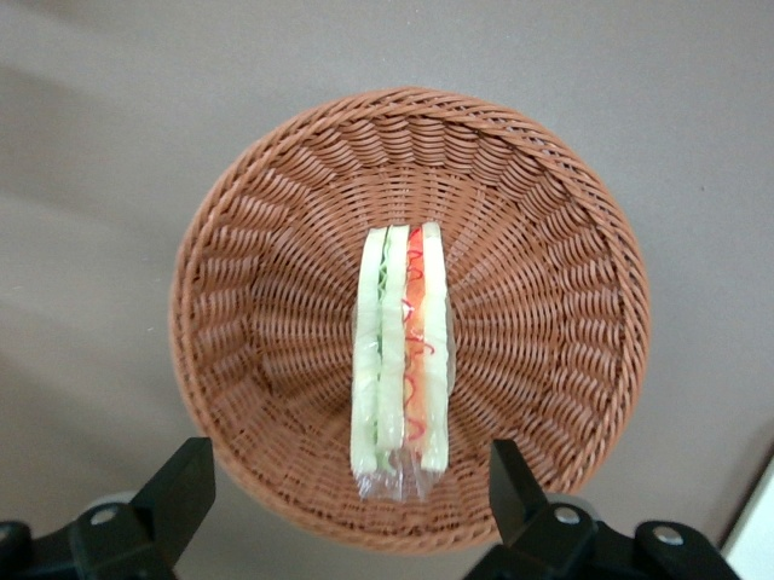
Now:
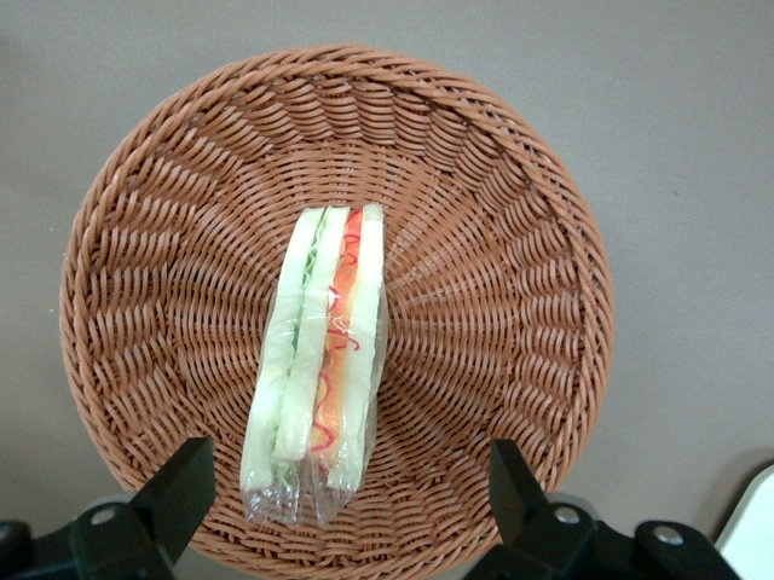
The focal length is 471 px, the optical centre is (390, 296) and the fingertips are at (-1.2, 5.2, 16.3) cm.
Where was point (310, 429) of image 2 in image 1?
[404, 423]
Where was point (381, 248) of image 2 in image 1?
[442, 262]
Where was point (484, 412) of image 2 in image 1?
[535, 396]
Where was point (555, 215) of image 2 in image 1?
[594, 223]
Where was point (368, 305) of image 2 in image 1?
[437, 314]
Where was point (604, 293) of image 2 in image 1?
[640, 287]
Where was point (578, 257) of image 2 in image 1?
[616, 259]
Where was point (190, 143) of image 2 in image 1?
[269, 181]
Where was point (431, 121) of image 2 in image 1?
[478, 146]
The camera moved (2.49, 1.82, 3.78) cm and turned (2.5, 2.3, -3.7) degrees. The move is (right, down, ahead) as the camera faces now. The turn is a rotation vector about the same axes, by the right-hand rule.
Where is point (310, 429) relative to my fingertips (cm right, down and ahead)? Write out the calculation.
Same point in image 1: (404, 423)
Lens distortion: small
Without the rotation = (404, 423) rotated by (-2.5, -2.3, 3.7) degrees = (376, 445)
Parallax in x = 376 - 310 = 66 px
Pixels from centre = 376 - 390 = -14 px
Depth = (focal length * move right - pixels from centre * move ahead) / parallax = (471 * 2.49 - (-14) * 3.78) / 66 = (1172.79 - (-52.92)) / 66 = 1225.71 / 66 = 18.6 cm
Right of the camera = (x - centre x) * depth / focal length = (310 - 390) * 18.6 / 471 = -3.2 cm
Down from the camera = (y - centre y) * depth / focal length = (429 - 296) * 18.6 / 471 = 5.3 cm
From the fingertips = (right, down, depth) - fingertips = (-3.2, 5.3, 18.6) - (-1.2, 5.2, 16.3) = (-2.0, 0.1, 2.3) cm
Would closing now pinch that exact spot? no
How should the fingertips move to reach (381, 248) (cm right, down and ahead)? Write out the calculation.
Same point in image 1: (442, 262)
Lens distortion: small
Without the rotation = (442, 262) rotated by (-2.5, -2.3, 3.7) degrees = (424, 285)
Parallax in x = 424 - 381 = 43 px
Pixels from centre = 424 - 390 = 34 px
Depth = (focal length * move right - pixels from centre * move ahead) / parallax = (471 * 2.49 - 34 * 3.78) / 43 = (1172.79 - 128.52) / 43 = 1044.27 / 43 = 24.3 cm
Right of the camera = (x - centre x) * depth / focal length = (381 - 390) * 24.3 / 471 = -0.5 cm
Down from the camera = (y - centre y) * depth / focal length = (248 - 296) * 24.3 / 471 = -2.5 cm
From the fingertips = (right, down, depth) - fingertips = (-0.5, -2.5, 24.3) - (-1.2, 5.2, 16.3) = (0.7, -7.7, 8.0) cm
Would closing now pinch that exact spot? no
